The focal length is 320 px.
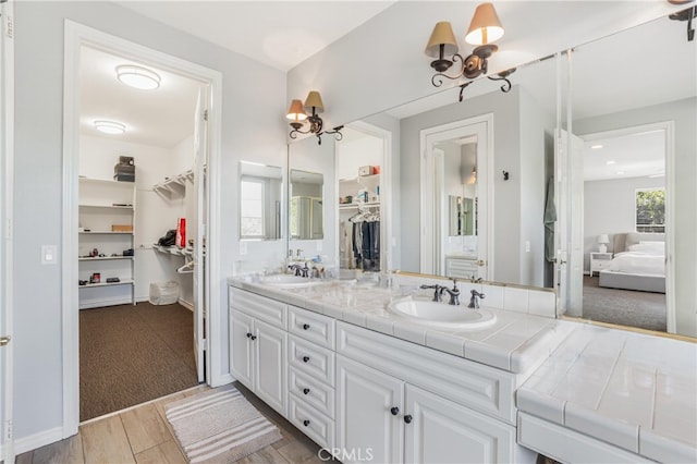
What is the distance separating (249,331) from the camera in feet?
7.42

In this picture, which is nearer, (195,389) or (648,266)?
(648,266)

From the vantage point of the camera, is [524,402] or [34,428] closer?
[524,402]

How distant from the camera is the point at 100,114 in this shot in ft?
13.4

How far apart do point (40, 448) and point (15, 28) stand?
2.31 metres

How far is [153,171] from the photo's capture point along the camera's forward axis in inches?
220

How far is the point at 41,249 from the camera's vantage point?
71.6 inches

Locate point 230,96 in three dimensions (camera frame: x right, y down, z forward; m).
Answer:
(-0.95, -1.10, 2.60)

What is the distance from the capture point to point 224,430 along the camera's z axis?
1944 mm

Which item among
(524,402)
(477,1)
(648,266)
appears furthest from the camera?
(477,1)

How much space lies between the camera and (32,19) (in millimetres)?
1781

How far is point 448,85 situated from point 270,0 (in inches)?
49.7

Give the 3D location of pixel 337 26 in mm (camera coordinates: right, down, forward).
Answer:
(-82, -1471, 2305)

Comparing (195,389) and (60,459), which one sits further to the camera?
(195,389)

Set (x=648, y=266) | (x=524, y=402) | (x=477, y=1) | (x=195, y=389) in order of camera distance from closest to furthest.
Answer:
(x=524, y=402) < (x=648, y=266) < (x=477, y=1) < (x=195, y=389)

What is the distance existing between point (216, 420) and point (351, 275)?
1.29 metres

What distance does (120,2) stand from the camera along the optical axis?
205cm

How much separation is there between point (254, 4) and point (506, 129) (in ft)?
5.75

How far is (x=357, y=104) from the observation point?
2359 mm

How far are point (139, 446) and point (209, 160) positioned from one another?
190 cm

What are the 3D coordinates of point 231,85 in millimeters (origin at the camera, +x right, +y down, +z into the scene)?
(-948, -1186, 2604)

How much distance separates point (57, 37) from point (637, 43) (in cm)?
291

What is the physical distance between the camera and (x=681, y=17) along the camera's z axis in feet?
3.86
